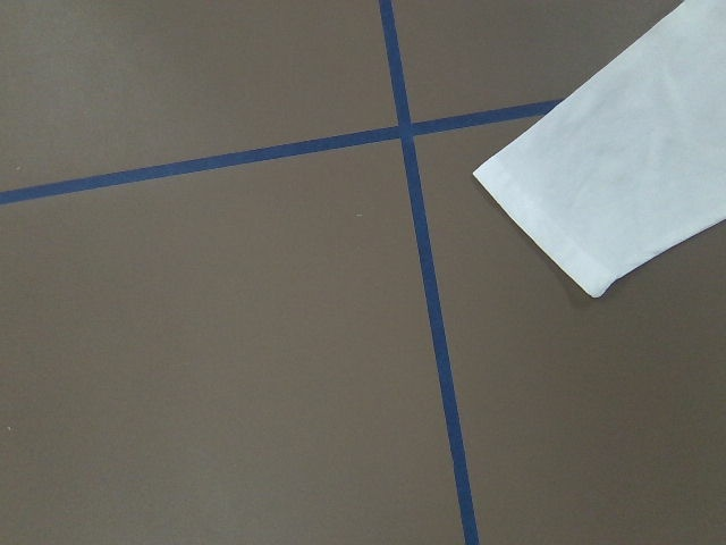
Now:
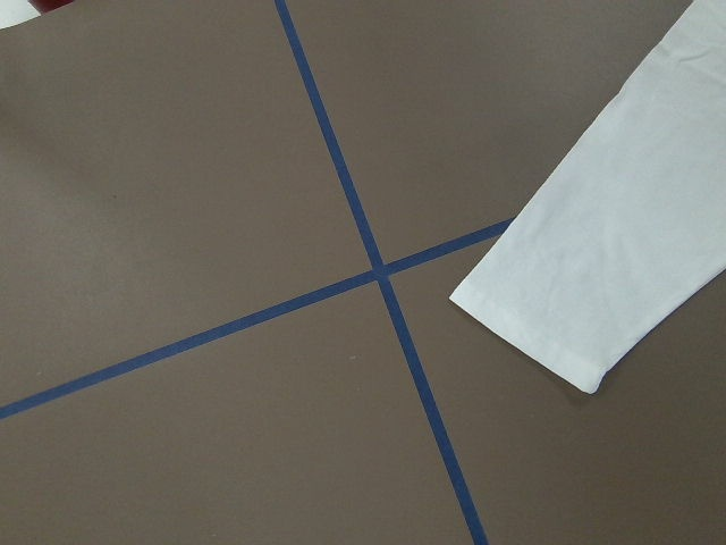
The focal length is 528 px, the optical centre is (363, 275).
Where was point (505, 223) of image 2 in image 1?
[551, 103]
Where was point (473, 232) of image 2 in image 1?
[515, 106]
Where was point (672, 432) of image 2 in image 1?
[664, 349]
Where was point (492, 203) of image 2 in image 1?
[543, 79]
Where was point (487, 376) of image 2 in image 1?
[494, 260]
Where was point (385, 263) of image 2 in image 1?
[412, 122]
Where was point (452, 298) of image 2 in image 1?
[475, 173]
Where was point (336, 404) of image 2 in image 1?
[332, 259]
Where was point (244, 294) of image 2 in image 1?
[253, 125]
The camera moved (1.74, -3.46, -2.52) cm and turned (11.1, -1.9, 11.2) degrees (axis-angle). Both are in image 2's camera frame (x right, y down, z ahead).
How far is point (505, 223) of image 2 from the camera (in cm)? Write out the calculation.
Match in image 1: (551, 103)
Lens distortion: small
Without the rotation = (551, 103) rotated by (-11.1, 1.9, -11.2) degrees = (535, 176)
Parallax in y = 176 - 223 = -47 px
Pixels from centre = 176 - 275 = -99 px
Depth = (focal length * move down - pixels from centre * move ahead) / parallax = (528 * (-3.46) - (-99) * (-2.52)) / (-47) = (-1826.88 - 249.48) / (-47) = -2076.36 / (-47) = 44.2 cm
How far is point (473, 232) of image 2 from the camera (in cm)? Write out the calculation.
Match in image 1: (515, 106)
Lens distortion: small
Without the rotation = (515, 106) rotated by (-11.1, 1.9, -11.2) degrees = (502, 185)
Parallax in y = 185 - 232 = -47 px
Pixels from centre = 185 - 275 = -90 px
Depth = (focal length * move down - pixels from centre * move ahead) / parallax = (528 * (-3.46) - (-90) * (-2.52)) / (-47) = (-1826.88 - 226.8) / (-47) = -2053.68 / (-47) = 43.7 cm
